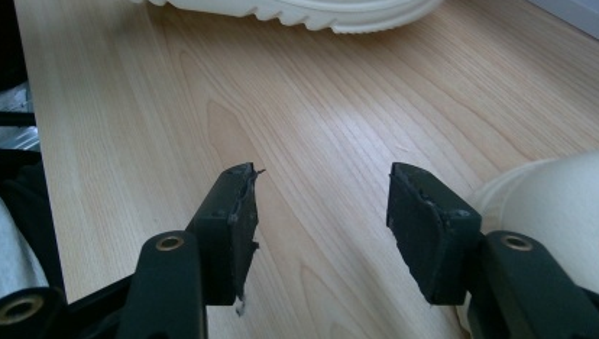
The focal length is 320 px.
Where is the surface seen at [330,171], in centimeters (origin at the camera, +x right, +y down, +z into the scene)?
(1.8, 0.1, 17.9)

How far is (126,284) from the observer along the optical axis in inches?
2.59

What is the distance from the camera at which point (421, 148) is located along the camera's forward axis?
0.570 feet

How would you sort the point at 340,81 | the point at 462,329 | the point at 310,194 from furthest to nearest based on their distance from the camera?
the point at 340,81, the point at 310,194, the point at 462,329

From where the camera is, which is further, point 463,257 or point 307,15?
point 307,15

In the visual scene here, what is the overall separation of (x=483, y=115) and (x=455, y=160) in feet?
0.11

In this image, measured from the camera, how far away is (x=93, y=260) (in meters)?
0.19

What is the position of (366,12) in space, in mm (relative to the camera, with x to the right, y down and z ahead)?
(38, -89, 179)

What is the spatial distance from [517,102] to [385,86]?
7.2cm

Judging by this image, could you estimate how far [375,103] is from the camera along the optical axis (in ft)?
0.63

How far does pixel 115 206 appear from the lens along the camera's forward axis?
198 mm

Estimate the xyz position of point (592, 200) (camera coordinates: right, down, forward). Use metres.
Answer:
(0.084, 0.009, 0.090)

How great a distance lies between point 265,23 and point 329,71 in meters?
0.07

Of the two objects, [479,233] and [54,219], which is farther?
[54,219]

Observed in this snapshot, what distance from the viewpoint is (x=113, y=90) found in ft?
0.79

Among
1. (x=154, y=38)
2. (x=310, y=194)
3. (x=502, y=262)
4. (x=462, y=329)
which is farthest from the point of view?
(x=154, y=38)

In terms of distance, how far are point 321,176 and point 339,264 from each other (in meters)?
0.05

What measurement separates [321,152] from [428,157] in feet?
0.19

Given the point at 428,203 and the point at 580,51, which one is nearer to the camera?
the point at 428,203

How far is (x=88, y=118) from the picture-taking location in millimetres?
234

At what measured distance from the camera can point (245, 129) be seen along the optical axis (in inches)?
7.94

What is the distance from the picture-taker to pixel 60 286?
188 millimetres

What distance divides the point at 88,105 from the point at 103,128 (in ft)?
0.10
